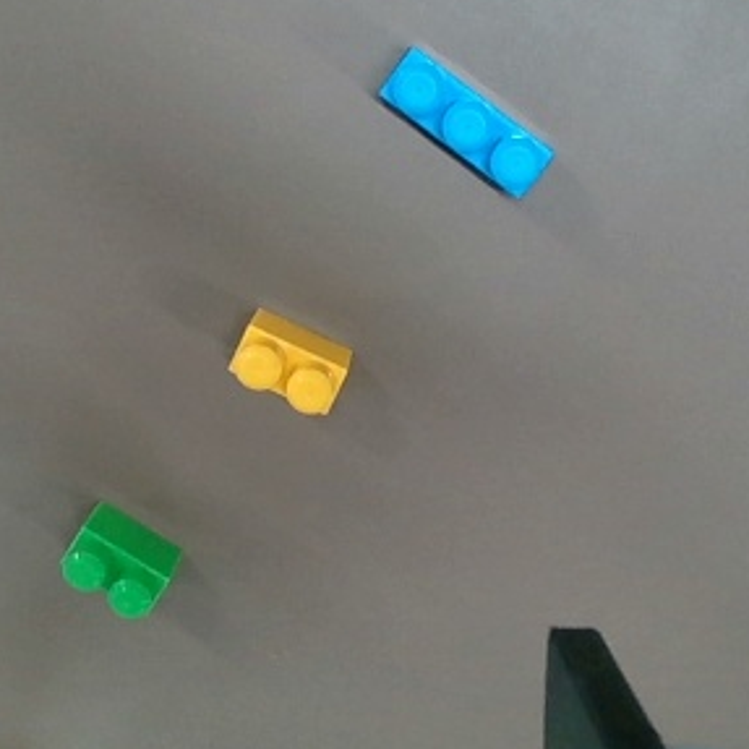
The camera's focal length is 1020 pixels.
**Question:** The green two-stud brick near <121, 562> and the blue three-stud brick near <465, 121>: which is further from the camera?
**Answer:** the green two-stud brick

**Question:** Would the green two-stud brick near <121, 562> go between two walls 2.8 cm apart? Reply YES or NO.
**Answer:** NO

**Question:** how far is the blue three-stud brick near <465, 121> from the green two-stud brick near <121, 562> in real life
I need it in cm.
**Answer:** about 33.2 cm

